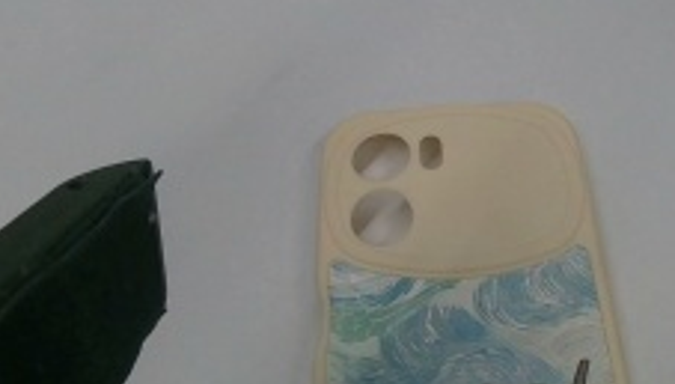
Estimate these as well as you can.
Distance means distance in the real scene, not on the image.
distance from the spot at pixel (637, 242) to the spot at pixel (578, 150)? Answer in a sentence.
The 3D distance between the spot at pixel (637, 242) and the spot at pixel (578, 150) comes to 3 centimeters.

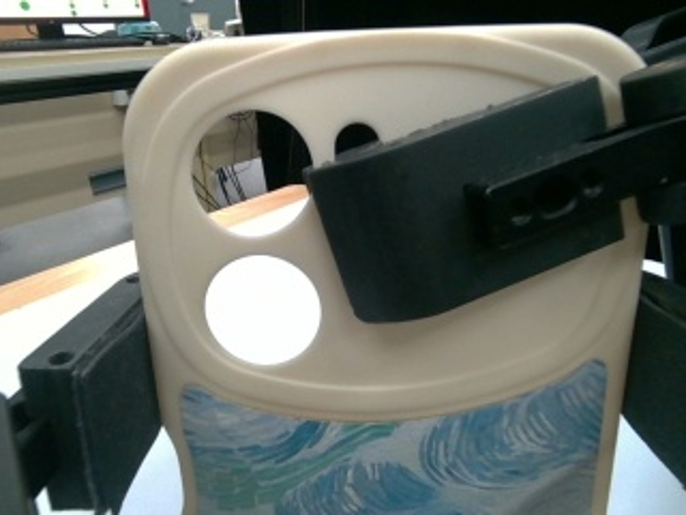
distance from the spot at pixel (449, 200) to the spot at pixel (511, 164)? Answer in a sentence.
The 3D distance between the spot at pixel (449, 200) and the spot at pixel (511, 164) comes to 1 centimeter.

